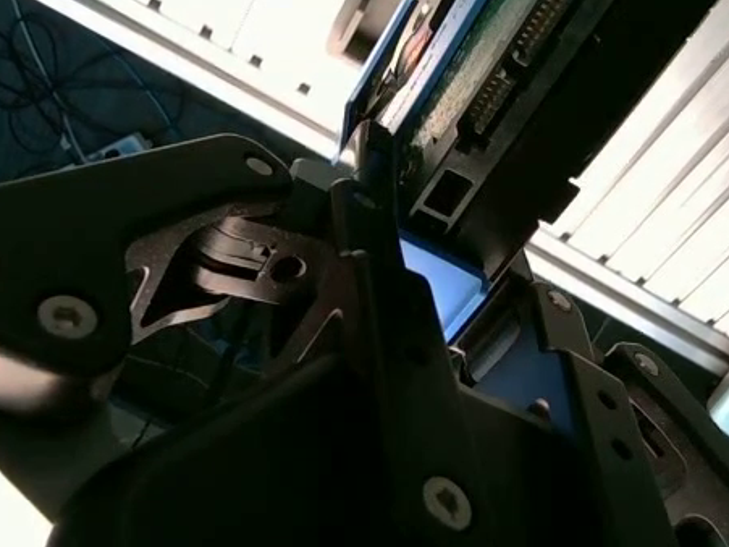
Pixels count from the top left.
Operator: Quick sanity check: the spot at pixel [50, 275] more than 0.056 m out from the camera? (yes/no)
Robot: yes
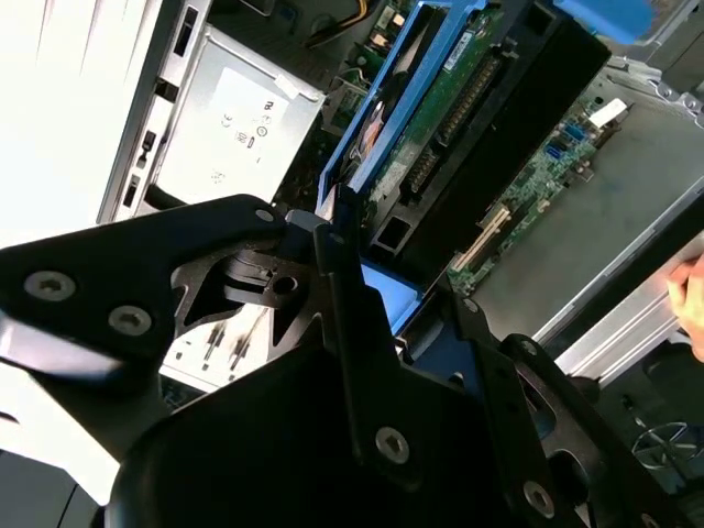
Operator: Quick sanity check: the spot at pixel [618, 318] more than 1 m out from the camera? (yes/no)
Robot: no
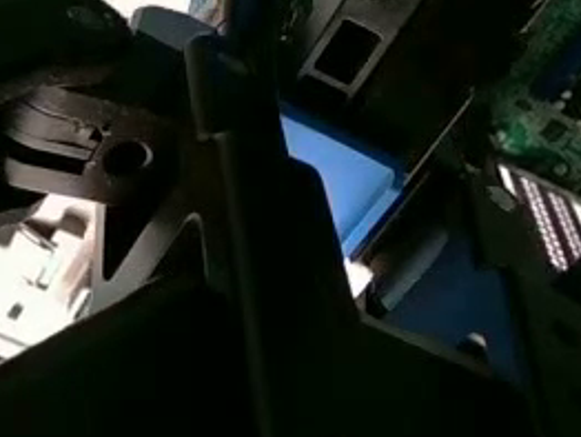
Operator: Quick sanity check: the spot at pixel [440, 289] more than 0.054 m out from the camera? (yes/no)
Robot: yes
